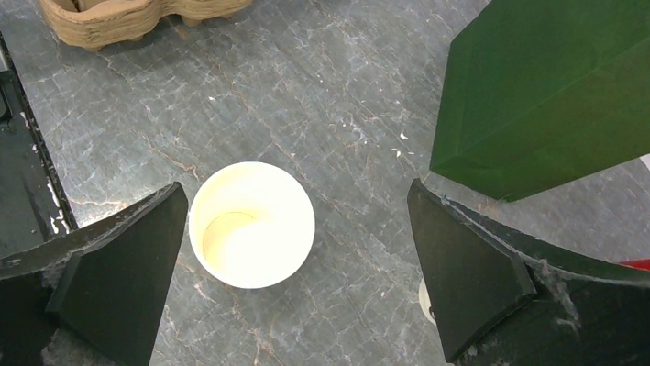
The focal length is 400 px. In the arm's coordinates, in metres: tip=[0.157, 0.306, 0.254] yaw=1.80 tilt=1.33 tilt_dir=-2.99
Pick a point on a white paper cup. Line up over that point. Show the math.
White paper cup: at (252, 223)
Spot straight below the gripper: (226, 271)
Gap right in the image: about 0.022 m
Gap up in the image: about 0.044 m
Image right, in the arm's axes = (cos(yaw), sin(yaw)) = (cos(1.80), sin(1.80)) = (-0.227, 0.974)
Image up, in the arm's axes = (-sin(yaw), cos(yaw)) = (-0.974, -0.227)
Move = gap right * image right + gap up * image up = 0.022 * (-0.227, 0.974) + 0.044 * (-0.974, -0.227) = (-0.048, 0.011) m
New position = tip + move = (0.157, 0.306) + (-0.048, 0.011) = (0.109, 0.317) m
Distance to move = sqrt((-0.048)^2 + 0.011^2) = 0.049 m
Lined up before moving (within 0.02 m)? 0.049 >= 0.02, so no
